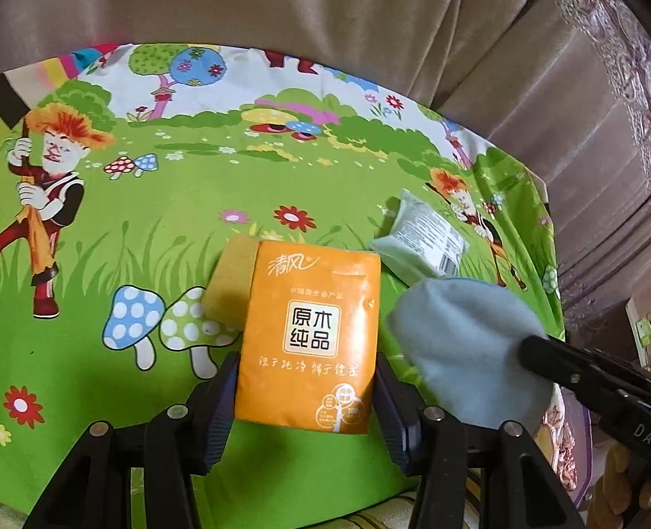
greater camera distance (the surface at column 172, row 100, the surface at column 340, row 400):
The surface at column 172, row 100.
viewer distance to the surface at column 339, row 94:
468 millimetres.
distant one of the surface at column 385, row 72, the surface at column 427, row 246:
The surface at column 385, row 72.
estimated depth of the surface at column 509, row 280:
373 millimetres.
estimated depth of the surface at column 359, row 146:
416 millimetres.
